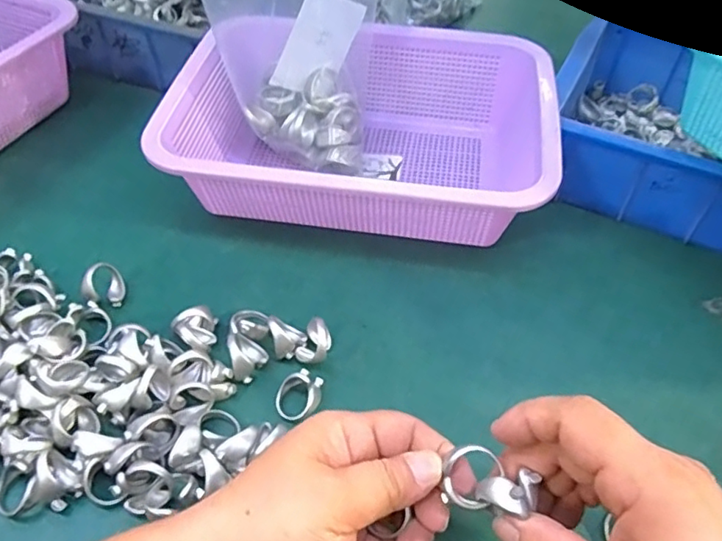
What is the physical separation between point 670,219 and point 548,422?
25.4cm

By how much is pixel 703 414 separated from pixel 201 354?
28.8 centimetres

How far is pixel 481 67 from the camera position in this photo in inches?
18.04

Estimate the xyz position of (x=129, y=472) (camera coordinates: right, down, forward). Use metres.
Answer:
(-0.114, 0.100, 0.282)

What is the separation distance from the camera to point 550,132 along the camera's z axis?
37.0 centimetres

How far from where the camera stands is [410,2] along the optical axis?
0.580m

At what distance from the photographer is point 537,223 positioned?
422 mm

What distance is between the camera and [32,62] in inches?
17.76

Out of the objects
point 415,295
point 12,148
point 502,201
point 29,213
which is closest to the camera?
point 502,201

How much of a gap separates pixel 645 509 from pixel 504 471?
63 mm

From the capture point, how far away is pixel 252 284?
38.7 centimetres

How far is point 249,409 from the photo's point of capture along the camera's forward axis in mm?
333

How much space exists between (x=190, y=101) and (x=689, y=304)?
1.211 ft

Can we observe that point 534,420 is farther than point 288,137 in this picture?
No

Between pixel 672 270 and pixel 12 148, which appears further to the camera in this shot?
pixel 12 148

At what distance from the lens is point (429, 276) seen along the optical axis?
0.392 m

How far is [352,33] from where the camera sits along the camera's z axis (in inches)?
16.82

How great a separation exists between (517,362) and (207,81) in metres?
0.302

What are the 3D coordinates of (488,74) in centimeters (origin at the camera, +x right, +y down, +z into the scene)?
(10.3, -15.8, 46.1)

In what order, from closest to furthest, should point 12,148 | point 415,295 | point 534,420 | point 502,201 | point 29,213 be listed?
point 534,420 → point 502,201 → point 415,295 → point 29,213 → point 12,148

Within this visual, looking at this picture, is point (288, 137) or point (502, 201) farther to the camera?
point (288, 137)

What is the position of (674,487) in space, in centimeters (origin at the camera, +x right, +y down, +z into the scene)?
(10.1, 7.0, 18.4)

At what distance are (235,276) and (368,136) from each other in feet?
0.569
